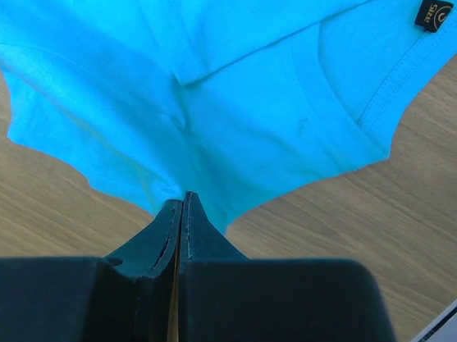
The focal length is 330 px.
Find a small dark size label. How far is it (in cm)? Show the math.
Position in the image: (434, 10)
Edges: (425, 29), (439, 0)
Size in the image = sqrt((439 - 425)**2 + (29 - 0)**2) = 32 px
True size ~ 1.7 cm
Depth = focal length * true size / size in the image = 330 * 1.7 / 32 = 17.5 cm
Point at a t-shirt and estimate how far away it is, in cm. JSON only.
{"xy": [237, 83], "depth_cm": 20.7}
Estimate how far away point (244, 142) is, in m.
0.215
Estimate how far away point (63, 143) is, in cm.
22.4
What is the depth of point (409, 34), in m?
0.188
